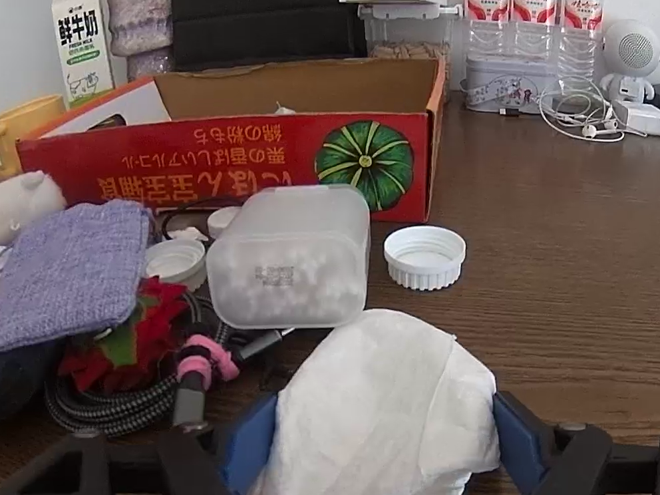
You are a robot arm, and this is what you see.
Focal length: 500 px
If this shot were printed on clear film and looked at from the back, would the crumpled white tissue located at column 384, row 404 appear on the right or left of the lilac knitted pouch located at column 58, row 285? Left.
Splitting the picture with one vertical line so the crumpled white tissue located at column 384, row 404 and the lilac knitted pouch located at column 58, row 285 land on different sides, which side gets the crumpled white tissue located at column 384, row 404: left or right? Right.
